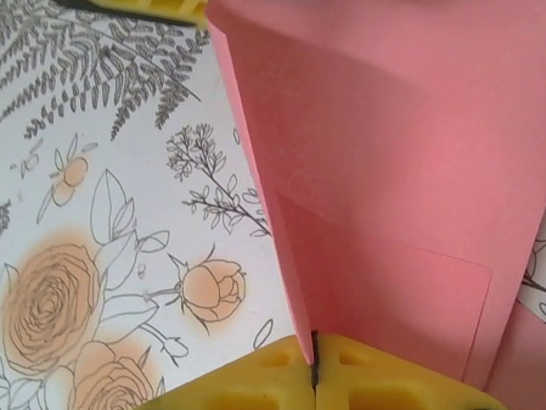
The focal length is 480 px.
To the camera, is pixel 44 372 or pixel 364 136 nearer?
pixel 364 136

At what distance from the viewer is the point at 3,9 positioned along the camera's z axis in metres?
0.232

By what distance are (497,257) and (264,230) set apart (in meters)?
0.057

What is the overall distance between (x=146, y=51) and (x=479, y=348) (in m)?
0.144

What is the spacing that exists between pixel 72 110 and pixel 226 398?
0.140 m

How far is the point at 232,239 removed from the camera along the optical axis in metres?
0.127

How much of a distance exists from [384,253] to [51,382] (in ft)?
0.327

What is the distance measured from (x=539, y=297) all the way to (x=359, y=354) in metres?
0.039

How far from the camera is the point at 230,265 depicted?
0.124 metres

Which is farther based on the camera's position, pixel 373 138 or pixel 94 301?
pixel 94 301

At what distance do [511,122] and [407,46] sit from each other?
0.101 ft

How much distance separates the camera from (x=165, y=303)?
129 millimetres

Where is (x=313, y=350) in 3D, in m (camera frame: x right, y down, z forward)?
(0.007, 0.025, 0.082)

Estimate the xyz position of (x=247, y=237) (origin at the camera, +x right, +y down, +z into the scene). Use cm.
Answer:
(-0.6, 0.8, 12.5)

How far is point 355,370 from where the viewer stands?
0.246ft

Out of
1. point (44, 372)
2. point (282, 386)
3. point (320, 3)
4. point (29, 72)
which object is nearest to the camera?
point (282, 386)

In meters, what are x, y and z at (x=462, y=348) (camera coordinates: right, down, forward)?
(0.036, 0.027, 0.089)

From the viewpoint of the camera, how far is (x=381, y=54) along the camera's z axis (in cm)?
11.2

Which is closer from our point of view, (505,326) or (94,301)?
(505,326)

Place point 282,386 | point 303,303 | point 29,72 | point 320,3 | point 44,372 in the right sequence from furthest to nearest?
point 29,72, point 44,372, point 320,3, point 303,303, point 282,386

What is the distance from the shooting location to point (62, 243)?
155 mm

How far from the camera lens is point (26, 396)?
140 mm

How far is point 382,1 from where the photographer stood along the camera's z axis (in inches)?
4.57
